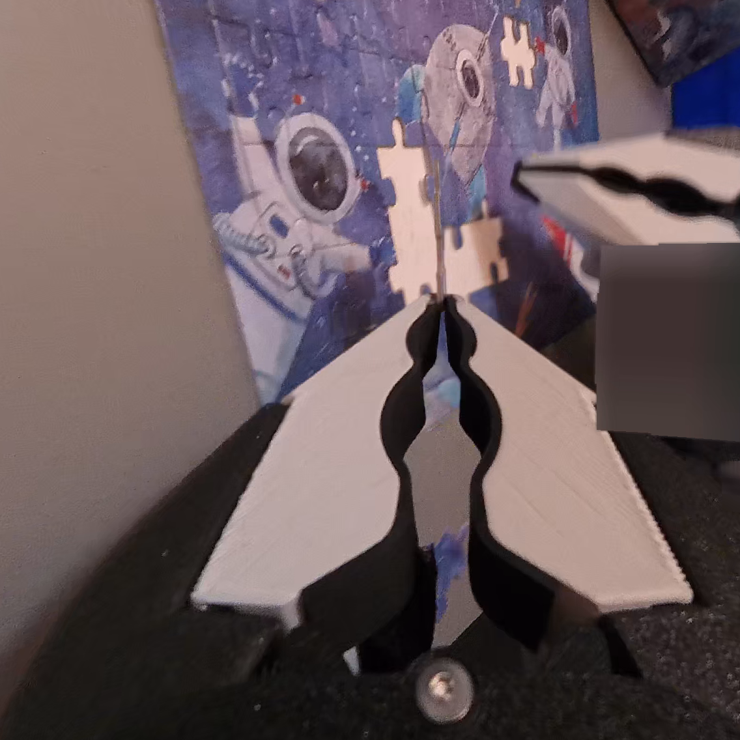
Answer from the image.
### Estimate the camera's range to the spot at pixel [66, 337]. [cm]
12.3 centimetres.

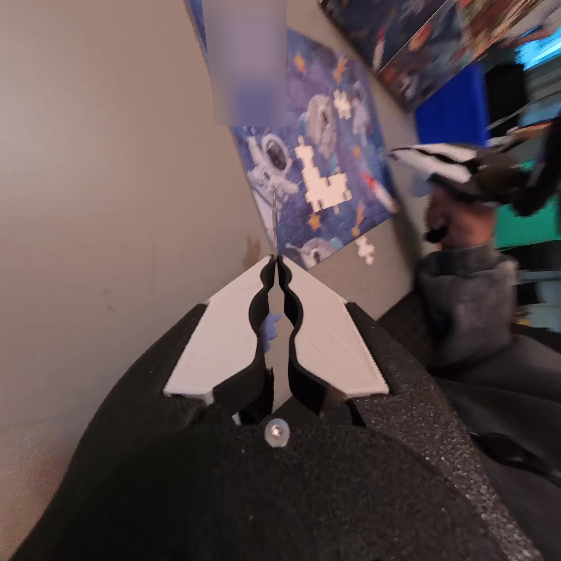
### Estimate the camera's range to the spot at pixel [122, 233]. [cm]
11.8 centimetres.

